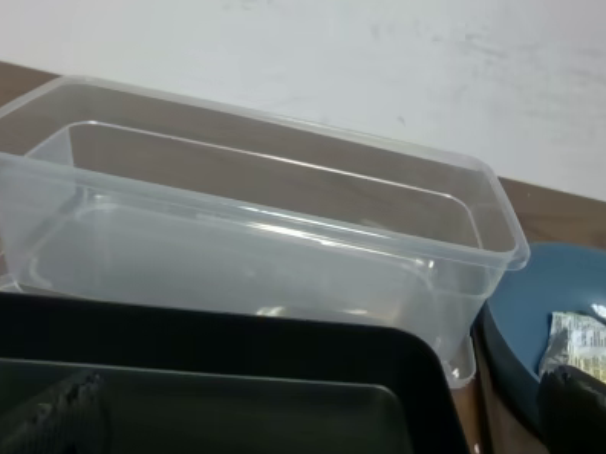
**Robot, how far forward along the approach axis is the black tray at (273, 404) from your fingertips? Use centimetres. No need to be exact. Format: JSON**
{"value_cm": 13}

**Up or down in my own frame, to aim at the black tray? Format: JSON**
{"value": "down"}

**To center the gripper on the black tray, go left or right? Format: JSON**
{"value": "left"}

